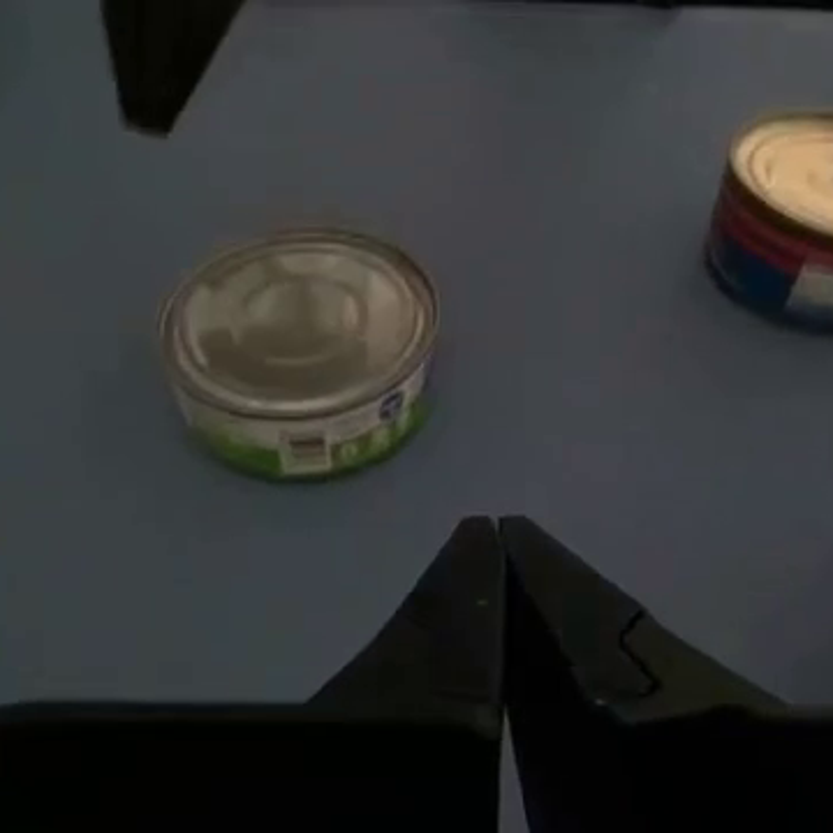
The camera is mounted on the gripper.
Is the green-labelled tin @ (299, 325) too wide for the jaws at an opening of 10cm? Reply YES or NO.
NO
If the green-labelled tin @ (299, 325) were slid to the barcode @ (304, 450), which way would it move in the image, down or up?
down
